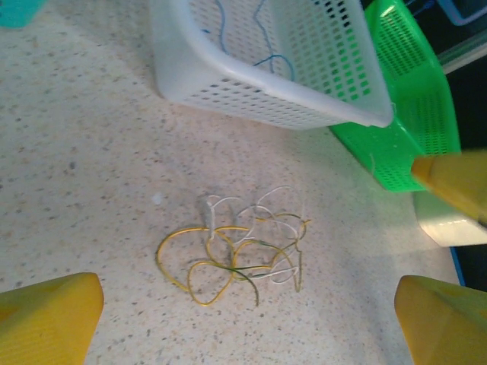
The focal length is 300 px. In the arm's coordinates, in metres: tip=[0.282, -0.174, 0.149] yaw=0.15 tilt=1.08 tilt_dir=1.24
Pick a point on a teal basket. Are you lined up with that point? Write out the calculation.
Teal basket: pixel (17, 13)
Spot straight below the gripper: (107, 301)
Gap right in the picture ≈ -0.093 m
Gap up in the picture ≈ 0.162 m
Picture right, in the arm's axes = (cos(yaw), sin(yaw)) = (cos(0.15), sin(0.15)) = (0.989, 0.149)
Picture up, in the arm's axes = (-sin(yaw), cos(yaw)) = (-0.149, 0.989)
Move = gap right · picture right + gap up · picture up = -0.093 · (0.989, 0.149) + 0.162 · (-0.149, 0.989) = (-0.116, 0.146) m
Target = tip + move = (0.282, -0.174) + (-0.116, 0.146) = (0.166, -0.028) m
Length of the move = √((-0.116)² + 0.146²) = 0.186 m
Lined up (within 0.02 m)? 0.186 ≥ 0.02, so no
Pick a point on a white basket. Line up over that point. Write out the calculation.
White basket: pixel (322, 36)
Spot straight below the gripper: (107, 301)
Gap right in the picture ≈ 0.180 m
Gap up in the picture ≈ 0.317 m
Picture right, in the arm's axes = (cos(yaw), sin(yaw)) = (cos(0.15), sin(0.15)) = (0.989, 0.149)
Picture up, in the arm's axes = (-sin(yaw), cos(yaw)) = (-0.149, 0.989)
Move = gap right · picture right + gap up · picture up = 0.180 · (0.989, 0.149) + 0.317 · (-0.149, 0.989) = (0.131, 0.340) m
Target = tip + move = (0.282, -0.174) + (0.131, 0.340) = (0.413, 0.166) m
Length of the move = √(0.131² + 0.340²) = 0.364 m
Already lined up (within 0.02 m)? 0.364 ≥ 0.02, so no
